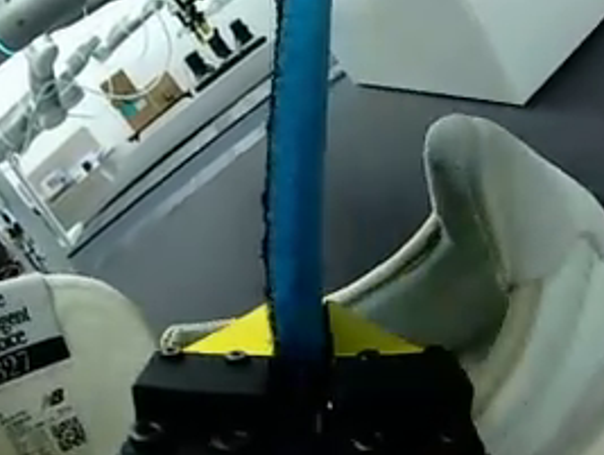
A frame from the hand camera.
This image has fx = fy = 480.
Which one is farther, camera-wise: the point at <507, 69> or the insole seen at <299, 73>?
the point at <507, 69>
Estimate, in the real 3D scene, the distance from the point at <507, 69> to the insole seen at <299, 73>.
28.8 cm
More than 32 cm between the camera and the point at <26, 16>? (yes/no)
yes
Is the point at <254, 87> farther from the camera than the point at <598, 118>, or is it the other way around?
the point at <254, 87>
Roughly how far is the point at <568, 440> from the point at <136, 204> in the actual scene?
109.2 cm
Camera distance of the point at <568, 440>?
11.8 cm
